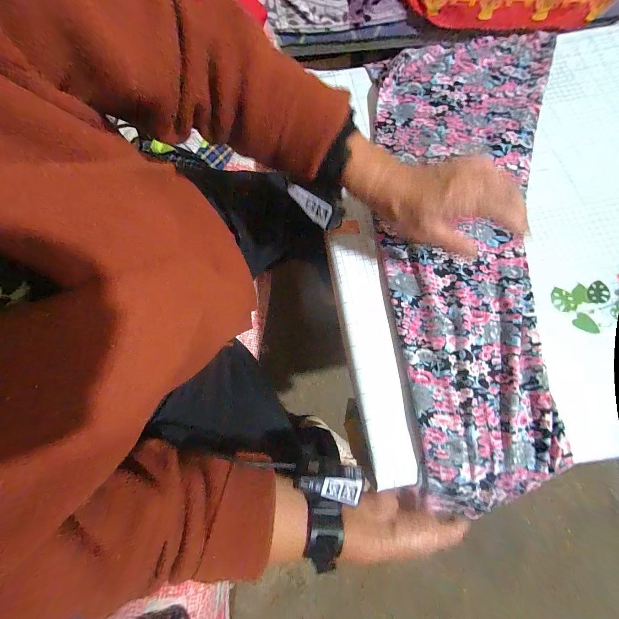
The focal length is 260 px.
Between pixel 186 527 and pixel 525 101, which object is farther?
pixel 525 101

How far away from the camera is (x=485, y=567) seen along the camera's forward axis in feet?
2.15

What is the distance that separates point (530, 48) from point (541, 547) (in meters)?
1.04

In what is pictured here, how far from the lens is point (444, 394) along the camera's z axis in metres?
0.28

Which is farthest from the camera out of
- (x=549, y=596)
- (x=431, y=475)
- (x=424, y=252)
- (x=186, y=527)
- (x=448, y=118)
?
(x=549, y=596)

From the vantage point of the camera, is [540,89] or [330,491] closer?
[330,491]

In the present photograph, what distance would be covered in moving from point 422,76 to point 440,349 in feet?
1.32

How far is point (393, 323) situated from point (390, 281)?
0.171 feet

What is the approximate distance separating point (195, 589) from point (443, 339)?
479mm

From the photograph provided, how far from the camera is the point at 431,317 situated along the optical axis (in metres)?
0.30

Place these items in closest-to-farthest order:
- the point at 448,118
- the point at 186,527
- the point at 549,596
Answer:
the point at 186,527 < the point at 448,118 < the point at 549,596

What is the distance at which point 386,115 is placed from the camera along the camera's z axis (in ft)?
1.25

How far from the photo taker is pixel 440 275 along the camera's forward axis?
1.028ft

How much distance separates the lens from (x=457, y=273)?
1.007ft

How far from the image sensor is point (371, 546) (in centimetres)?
26.2

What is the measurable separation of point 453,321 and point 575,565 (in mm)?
805

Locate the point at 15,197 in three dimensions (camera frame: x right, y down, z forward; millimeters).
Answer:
(-126, -48, 111)

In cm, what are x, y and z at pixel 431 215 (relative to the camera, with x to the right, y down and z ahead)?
(11.3, -8.7, 24.0)

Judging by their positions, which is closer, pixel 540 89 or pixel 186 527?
pixel 186 527

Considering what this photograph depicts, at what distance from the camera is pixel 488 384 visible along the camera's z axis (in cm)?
27.6

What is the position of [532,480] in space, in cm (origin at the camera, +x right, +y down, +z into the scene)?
(22.0, 16.9, 25.8)

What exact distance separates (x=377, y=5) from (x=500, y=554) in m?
1.58

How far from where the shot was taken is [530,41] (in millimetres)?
396
